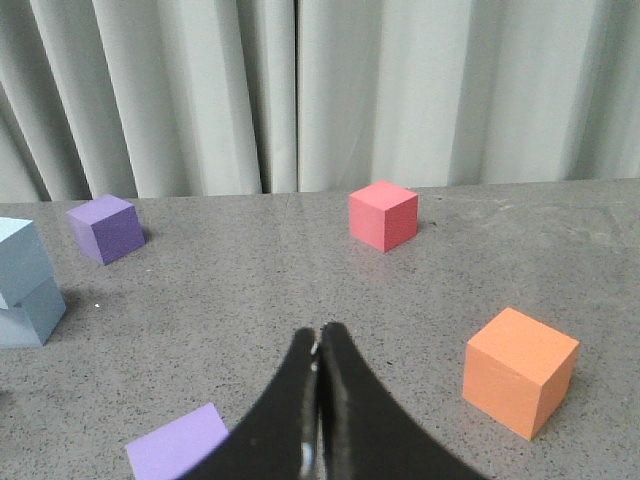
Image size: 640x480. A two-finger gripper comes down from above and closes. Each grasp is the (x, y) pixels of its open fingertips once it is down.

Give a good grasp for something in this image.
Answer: [[459, 371], [580, 379]]

